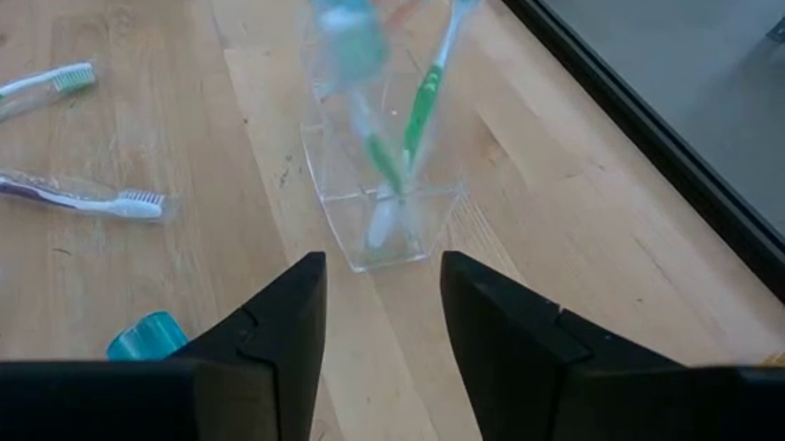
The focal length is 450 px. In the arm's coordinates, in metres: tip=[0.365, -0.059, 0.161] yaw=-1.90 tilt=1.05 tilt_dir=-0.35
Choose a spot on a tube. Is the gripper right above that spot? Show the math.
Tube: at (336, 10)
Where the gripper would land: (345, 423)
Offset right in the picture ≈ -0.012 m
Offset up in the picture ≈ 0.116 m
Picture right, in the arm's axes = (cos(yaw), sin(yaw)) = (cos(-1.90), sin(-1.90)) = (-0.323, -0.946)
Picture up, in the arm's axes = (-sin(yaw), cos(yaw)) = (0.946, -0.323)
Move = offset right × picture right + offset up × picture up = -0.012 × (-0.323, -0.946) + 0.116 × (0.946, -0.323) = (0.114, -0.026) m
New position = tip + move = (0.365, -0.059) + (0.114, -0.026) = (0.479, -0.085) m
Length of the move = √(0.114² + (-0.026)²) = 0.117 m
Lined up (within 0.02 m)? 0.117 ≥ 0.02, so no
